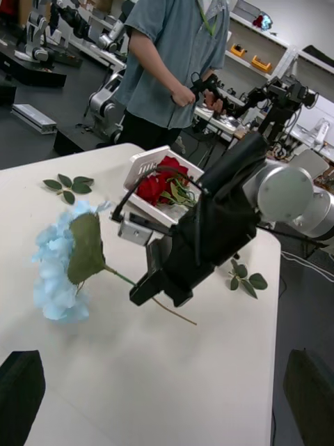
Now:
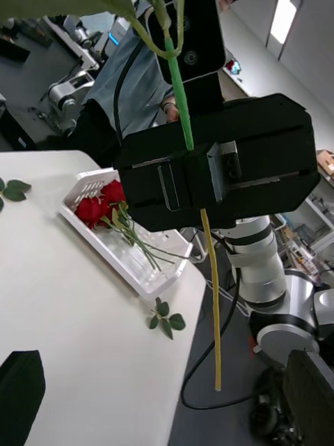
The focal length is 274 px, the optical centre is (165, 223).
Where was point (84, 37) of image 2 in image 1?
[109, 41]
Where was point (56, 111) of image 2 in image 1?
[100, 119]
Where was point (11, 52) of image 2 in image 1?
[51, 81]
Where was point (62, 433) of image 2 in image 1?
[168, 380]
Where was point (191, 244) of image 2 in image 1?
hidden
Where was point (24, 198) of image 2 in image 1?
[90, 190]
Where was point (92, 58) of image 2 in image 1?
[120, 61]
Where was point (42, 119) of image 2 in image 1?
[89, 131]
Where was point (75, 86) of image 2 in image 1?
[111, 90]
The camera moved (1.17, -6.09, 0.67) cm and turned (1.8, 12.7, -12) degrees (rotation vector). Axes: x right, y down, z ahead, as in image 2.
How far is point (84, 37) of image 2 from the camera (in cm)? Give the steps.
In image 1: (109, 41)
Lens distortion: small
Corrected for the turn = (109, 41) rotated by (-1.8, -12.7, 12) degrees = (85, 29)
Disparity in y = 29 - 37 = -8 px, too small to triangulate
Estimated depth ≈ 197.4 cm
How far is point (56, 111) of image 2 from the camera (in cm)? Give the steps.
In image 1: (100, 119)
Lens distortion: small
Corrected for the turn = (100, 119) rotated by (-1.8, -12.7, 12) degrees = (57, 103)
Disparity in y = 103 - 111 = -8 px, too small to triangulate
Estimated depth ≈ 203.9 cm
